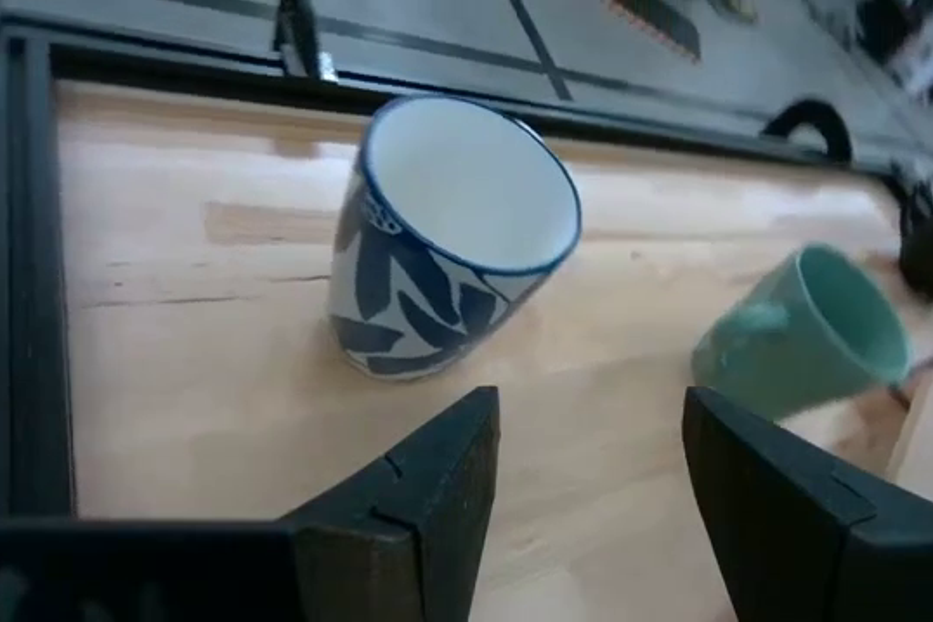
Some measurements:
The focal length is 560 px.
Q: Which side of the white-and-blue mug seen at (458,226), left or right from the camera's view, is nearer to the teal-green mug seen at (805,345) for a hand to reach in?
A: Right.
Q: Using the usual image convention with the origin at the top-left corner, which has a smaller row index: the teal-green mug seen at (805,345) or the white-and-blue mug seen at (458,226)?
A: The white-and-blue mug.
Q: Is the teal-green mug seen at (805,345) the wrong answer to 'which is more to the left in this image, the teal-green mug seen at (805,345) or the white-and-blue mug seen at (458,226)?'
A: Yes.
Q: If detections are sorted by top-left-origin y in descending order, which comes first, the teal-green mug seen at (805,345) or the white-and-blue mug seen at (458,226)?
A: The teal-green mug.
